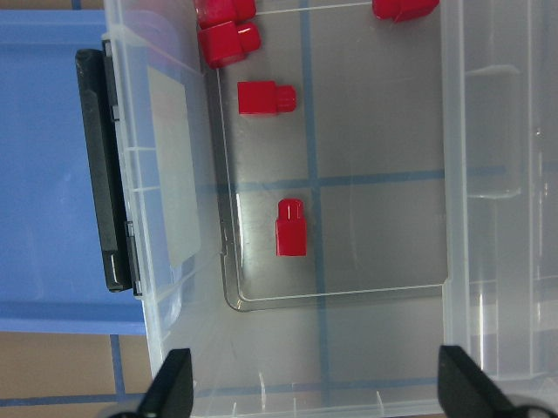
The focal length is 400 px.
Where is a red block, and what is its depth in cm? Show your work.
Pixel: (289, 225)
Endpoints: (291, 198), (291, 255)
Size in the image = 255 - 198 = 57 px
Actual size ≈ 5.8 cm
Depth = focal length * actual size / size in the image = 400 * 5.8 / 57 = 40.7 cm
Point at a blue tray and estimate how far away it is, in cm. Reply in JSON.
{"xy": [53, 291], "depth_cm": 46.2}
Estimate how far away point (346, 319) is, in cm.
45.7
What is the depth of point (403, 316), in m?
0.46
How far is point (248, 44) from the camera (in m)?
0.40
